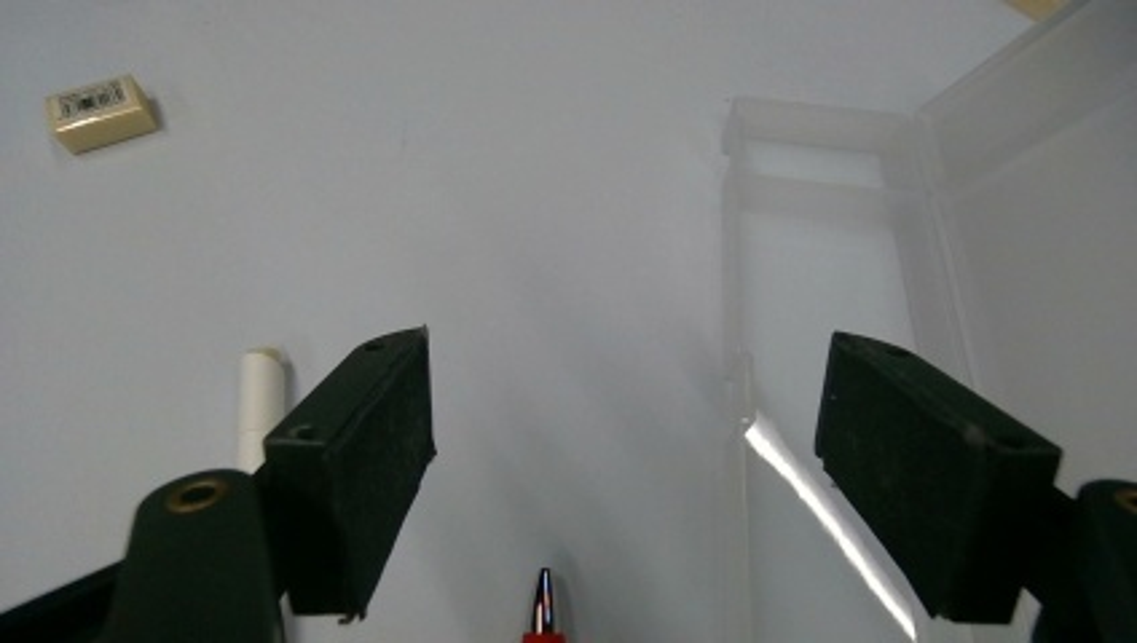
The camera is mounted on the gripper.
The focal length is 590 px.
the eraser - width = 1.0 inches
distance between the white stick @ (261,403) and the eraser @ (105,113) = 5.9 inches
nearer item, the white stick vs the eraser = the white stick
